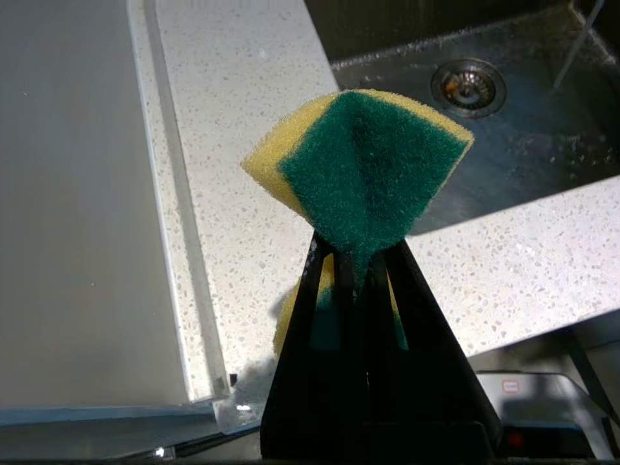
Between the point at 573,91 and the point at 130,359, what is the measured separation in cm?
70.8

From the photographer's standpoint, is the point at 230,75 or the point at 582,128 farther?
the point at 582,128

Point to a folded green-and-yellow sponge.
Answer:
(366,170)

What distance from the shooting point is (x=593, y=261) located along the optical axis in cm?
31.0

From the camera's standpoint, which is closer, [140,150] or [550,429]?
[140,150]

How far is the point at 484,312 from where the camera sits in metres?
0.301

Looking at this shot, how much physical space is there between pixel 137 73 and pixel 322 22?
1.198ft

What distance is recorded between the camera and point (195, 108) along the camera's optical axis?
1.300 ft

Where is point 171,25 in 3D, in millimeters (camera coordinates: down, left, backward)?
(-217, 145, -443)

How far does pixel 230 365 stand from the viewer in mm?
302

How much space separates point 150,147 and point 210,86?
0.113 m

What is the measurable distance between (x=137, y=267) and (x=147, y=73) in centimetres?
20.2

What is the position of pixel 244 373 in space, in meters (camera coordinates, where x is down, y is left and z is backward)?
(0.101, 0.047, -0.299)

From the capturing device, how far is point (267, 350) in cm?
30.4

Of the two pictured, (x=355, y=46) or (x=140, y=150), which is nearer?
(x=140, y=150)

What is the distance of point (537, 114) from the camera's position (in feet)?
2.030

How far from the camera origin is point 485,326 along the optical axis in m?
0.297

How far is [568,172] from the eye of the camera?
0.576 m
